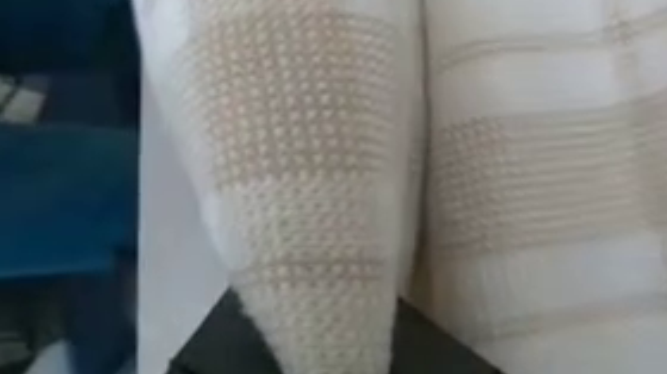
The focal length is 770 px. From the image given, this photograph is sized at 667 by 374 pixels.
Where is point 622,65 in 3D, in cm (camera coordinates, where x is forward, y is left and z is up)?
(12.8, -4.5, 1.9)

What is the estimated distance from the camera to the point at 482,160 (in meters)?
0.133

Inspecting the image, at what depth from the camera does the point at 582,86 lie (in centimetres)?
13.0

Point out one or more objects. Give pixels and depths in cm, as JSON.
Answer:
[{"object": "towel", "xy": [318, 263], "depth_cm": 8.4}]

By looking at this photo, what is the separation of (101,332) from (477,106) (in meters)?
1.032

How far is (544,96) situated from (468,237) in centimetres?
2.6

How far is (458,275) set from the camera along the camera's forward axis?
13.7 cm

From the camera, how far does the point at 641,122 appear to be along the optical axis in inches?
4.93

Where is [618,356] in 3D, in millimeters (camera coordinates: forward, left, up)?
(124, -43, -26)

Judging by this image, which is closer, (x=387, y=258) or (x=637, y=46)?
(x=387, y=258)

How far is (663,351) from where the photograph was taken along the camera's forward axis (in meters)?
0.121

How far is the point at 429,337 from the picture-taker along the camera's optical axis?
0.084 m

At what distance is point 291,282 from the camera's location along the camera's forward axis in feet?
0.272

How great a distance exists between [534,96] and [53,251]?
729mm

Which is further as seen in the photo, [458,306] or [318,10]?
[458,306]

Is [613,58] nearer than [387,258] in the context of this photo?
No

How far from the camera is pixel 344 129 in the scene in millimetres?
92
